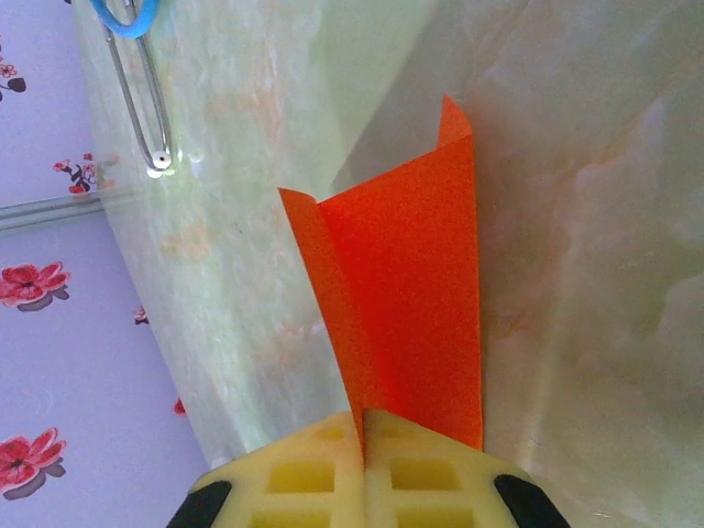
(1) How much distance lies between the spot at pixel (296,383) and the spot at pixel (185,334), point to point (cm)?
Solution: Roughly 27.0cm.
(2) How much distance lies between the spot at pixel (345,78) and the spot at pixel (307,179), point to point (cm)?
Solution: Roughly 4.8cm.
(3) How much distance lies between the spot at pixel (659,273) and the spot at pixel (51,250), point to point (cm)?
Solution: Roughly 87.1cm.
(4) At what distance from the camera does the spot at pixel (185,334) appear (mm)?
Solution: About 472mm.
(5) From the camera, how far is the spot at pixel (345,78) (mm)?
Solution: I'd say 139mm.
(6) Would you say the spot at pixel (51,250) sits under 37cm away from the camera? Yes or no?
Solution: no
